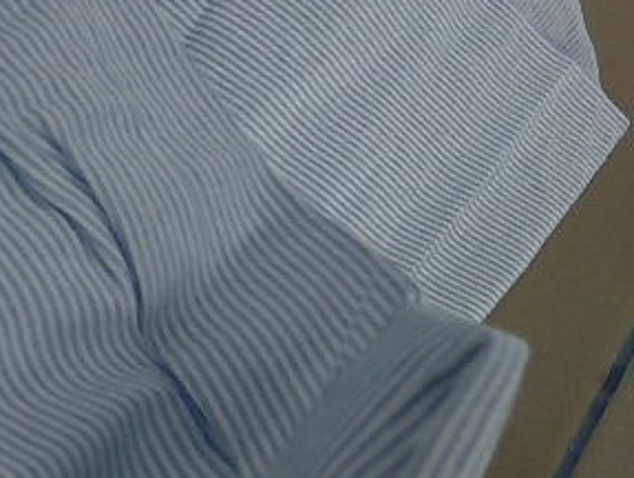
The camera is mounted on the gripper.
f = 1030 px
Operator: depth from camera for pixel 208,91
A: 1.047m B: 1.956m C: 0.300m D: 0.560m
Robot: C: 0.300m
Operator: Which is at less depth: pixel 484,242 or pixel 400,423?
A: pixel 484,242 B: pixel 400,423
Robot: B: pixel 400,423
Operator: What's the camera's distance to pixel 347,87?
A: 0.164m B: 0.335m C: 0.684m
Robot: B: 0.335m
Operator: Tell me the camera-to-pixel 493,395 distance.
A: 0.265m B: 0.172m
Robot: B: 0.172m
